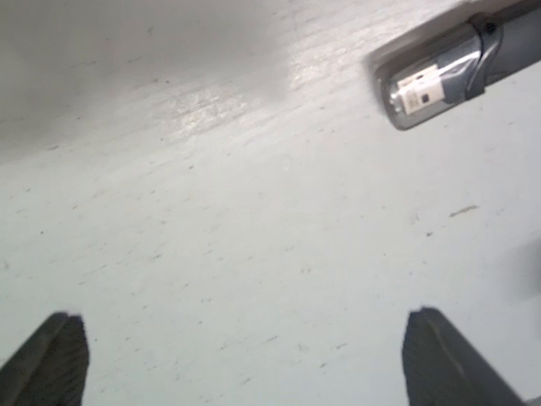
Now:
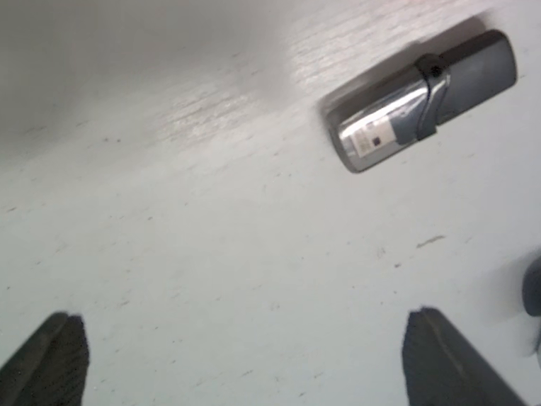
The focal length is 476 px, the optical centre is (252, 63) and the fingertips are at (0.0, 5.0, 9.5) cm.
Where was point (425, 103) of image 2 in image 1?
[476, 62]
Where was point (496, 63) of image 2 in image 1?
out of view
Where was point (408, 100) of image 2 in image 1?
[460, 57]
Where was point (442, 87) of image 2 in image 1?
[494, 46]
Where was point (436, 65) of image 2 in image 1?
[490, 22]
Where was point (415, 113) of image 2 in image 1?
[465, 72]
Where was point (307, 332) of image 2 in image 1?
[334, 300]
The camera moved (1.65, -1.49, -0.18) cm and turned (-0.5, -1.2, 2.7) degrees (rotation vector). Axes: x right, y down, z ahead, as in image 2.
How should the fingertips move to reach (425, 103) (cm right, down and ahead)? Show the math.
In image 1: (476, 62)
Lens distortion: small
With the camera's turn undone = (476, 62) rotated by (0.5, 1.2, -2.7) degrees = (488, 47)
Parallax in x = 488 − 425 = 63 px
Pixels from centre = 488 − 252 = 236 px
Depth = (focal length × move right − pixels from centre × move ahead) / parallax = (476 × 1.65 − 236 × (-0.18)) / 63 = (785.4 − (-42.48)) / 63 = 827.88 / 63 = 13.1 cm
Right of the camera = (x − centre x) × depth / focal length = (425 − 252) × 13.1 / 476 = 4.8 cm
Down from the camera = (y − centre y) × depth / focal length = (103 − 63) × 13.1 / 476 = 1.1 cm
From the fingertips = (right, down, depth) − fingertips = (4.8, 1.1, 13.1) − (0.0, 5.0, 9.5) = (4.8, -3.9, 3.6) cm
Would closing now pinch that exact spot? no
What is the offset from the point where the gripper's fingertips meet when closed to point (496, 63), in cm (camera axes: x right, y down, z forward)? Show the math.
In image 1: out of view, so can't triangulate
Depth ≈ 13.0 cm
Right of the camera = (x − centre x) × depth / focal length = (496 − 252) × 13.0 / 476 = 6.7 cm
Down from the camera = (y − centre y) × depth / focal length = (63 − 63) × 13.0 / 476 = 0.0 cm
From the fingertips = (right, down, depth) − fingertips = (6.7, 0.0, 13.0) − (0.0, 5.0, 9.5) = (6.7, -5.0, 3.5) cm
Would closing now pinch that exact spot? no
